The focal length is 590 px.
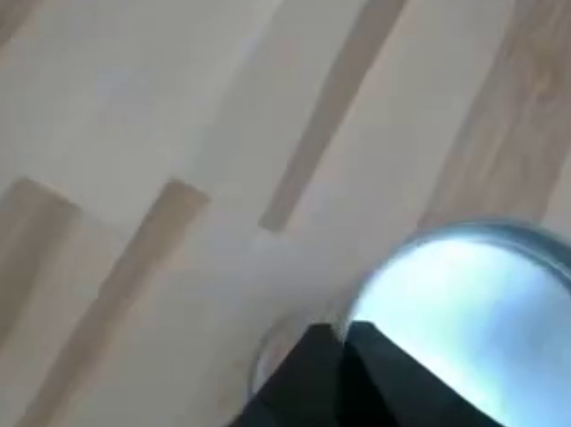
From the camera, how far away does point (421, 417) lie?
0.07 metres

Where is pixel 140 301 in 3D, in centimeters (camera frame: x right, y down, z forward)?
(-4.3, 2.6, 17.3)

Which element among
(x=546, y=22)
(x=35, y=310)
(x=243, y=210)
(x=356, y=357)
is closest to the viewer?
(x=356, y=357)

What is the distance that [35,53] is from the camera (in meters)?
0.18

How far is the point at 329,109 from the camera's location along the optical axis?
0.20 m

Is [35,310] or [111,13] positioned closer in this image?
[35,310]

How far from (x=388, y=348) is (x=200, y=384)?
9.3cm

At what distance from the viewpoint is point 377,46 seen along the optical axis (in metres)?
0.21

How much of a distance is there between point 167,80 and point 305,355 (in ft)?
0.42

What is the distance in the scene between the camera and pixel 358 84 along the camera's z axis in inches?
8.11

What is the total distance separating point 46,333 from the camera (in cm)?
16.5

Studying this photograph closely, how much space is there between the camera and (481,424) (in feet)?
0.22

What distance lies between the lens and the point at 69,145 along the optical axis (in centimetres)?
18.0

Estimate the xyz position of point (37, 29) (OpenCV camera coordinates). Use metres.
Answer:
(-0.078, -0.057, 0.187)

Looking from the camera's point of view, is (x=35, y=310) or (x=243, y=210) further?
(x=243, y=210)

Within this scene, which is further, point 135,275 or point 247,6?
point 247,6

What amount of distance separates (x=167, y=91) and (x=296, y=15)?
5.3cm

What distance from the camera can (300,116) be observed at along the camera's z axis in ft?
0.65

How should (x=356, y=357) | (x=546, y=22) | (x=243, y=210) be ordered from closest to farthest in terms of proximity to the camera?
(x=356, y=357) → (x=243, y=210) → (x=546, y=22)

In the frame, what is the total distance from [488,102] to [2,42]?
0.16 metres

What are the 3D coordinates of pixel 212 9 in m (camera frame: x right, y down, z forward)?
(-0.024, -0.068, 0.202)

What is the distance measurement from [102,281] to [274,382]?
0.11 metres

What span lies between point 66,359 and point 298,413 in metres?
0.12
